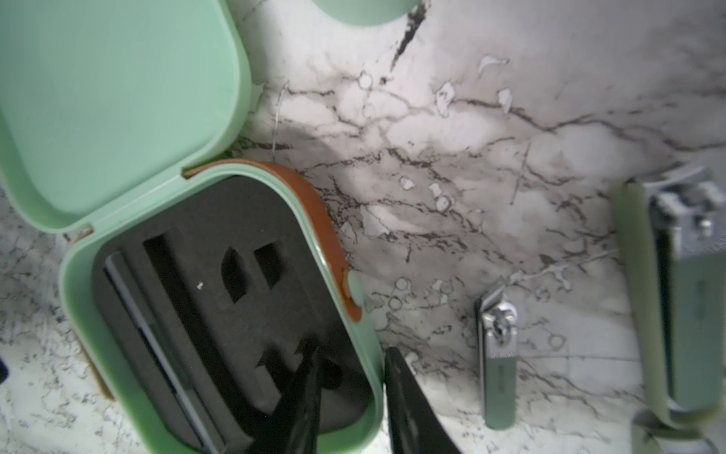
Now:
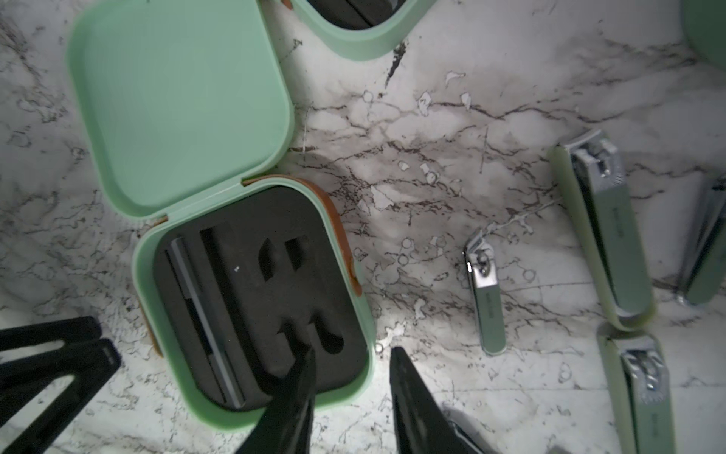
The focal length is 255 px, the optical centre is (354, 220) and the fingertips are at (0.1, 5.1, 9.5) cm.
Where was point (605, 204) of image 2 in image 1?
[688, 275]
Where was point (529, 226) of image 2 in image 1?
[567, 281]
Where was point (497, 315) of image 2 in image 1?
[509, 390]
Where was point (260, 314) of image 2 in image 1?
[236, 340]
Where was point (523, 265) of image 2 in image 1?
[551, 328]
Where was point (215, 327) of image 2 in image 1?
[177, 361]
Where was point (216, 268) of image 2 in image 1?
[171, 288]
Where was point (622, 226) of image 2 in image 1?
[705, 306]
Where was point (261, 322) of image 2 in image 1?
[238, 350]
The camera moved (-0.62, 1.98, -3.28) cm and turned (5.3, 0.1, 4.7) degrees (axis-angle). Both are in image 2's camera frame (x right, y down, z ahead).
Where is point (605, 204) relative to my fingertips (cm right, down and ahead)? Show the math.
Match in image 1: (688, 275)
Lens distortion: small
Corrected for the turn = (688, 275) rotated by (-5.3, -0.1, -4.7) degrees = (698, 272)
Disparity in x = 698 - 605 = 93 px
Pixels from centre = 698 - 354 = 344 px
Depth = (focal length * move right - pixels from centre * move ahead) / disparity = (255 * (-0.62) - 344 * (-3.28)) / 93 = (-158.1 - (-1128.32)) / 93 = 970.22 / 93 = 10.4 cm
Right of the camera = (x - centre x) * depth / focal length = (605 - 354) * 10.4 / 255 = 10.2 cm
Down from the camera = (y - centre y) * depth / focal length = (204 - 220) * 10.4 / 255 = -0.7 cm
Offset = (right, down, depth) - fingertips = (10.2, -0.7, 10.4) - (0.1, 5.1, 9.5) = (10.1, -5.8, 0.9) cm
Is that point where the fingertips would close? no
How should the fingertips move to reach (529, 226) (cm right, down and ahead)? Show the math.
Match in image 1: (567, 281)
Lens distortion: small
Corrected for the turn = (567, 281) rotated by (-5.3, -0.1, -4.7) degrees = (577, 288)
Disparity in y = 288 - 226 = 62 px
Pixels from centre = 288 - 220 = 68 px
Depth = (focal length * move down - pixels from centre * move ahead) / disparity = (255 * 1.98 - 68 * (-3.28)) / 62 = (504.9 - (-223.04)) / 62 = 727.94 / 62 = 11.7 cm
Right of the camera = (x - centre x) * depth / focal length = (529 - 354) * 11.7 / 255 = 8.0 cm
Down from the camera = (y - centre y) * depth / focal length = (226 - 220) * 11.7 / 255 = 0.3 cm
Offset = (right, down, depth) - fingertips = (8.0, 0.3, 11.7) - (0.1, 5.1, 9.5) = (7.9, -4.8, 2.2) cm
Is that point where the fingertips would close? no
